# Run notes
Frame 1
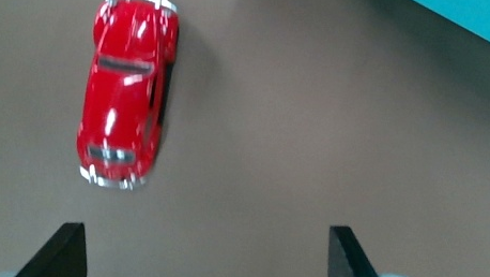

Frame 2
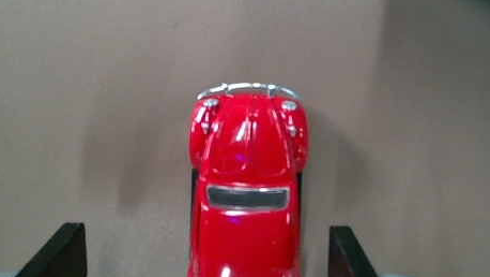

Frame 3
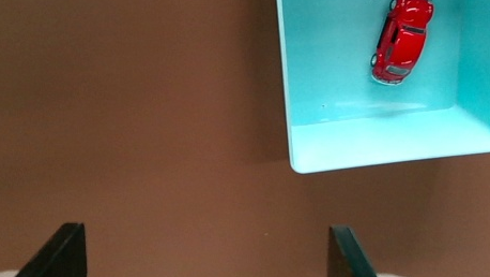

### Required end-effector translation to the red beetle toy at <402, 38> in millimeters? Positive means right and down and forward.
(198, -76, 307)

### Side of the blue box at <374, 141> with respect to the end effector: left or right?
right

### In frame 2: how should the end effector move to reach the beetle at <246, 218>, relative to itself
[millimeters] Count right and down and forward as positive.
(14, -14, -14)

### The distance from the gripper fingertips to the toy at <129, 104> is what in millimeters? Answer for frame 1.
92

